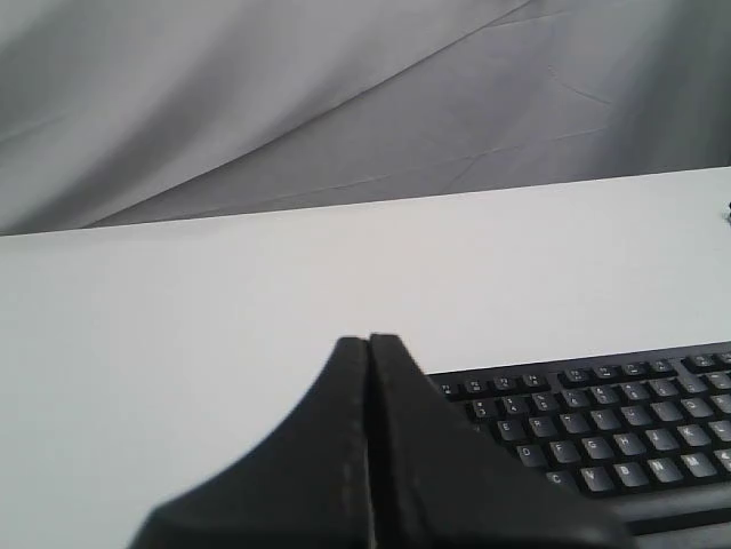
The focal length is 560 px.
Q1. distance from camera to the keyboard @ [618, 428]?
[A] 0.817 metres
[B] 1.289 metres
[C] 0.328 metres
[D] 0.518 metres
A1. [C]

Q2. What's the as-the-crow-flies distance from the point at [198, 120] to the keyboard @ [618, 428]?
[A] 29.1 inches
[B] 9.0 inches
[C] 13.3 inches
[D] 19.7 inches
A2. [A]

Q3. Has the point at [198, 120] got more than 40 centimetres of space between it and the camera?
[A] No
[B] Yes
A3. [B]

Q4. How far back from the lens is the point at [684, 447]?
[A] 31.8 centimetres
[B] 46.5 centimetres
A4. [A]

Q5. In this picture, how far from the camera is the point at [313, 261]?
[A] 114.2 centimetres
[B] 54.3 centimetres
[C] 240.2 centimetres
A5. [B]

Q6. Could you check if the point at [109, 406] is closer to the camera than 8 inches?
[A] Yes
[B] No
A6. [B]

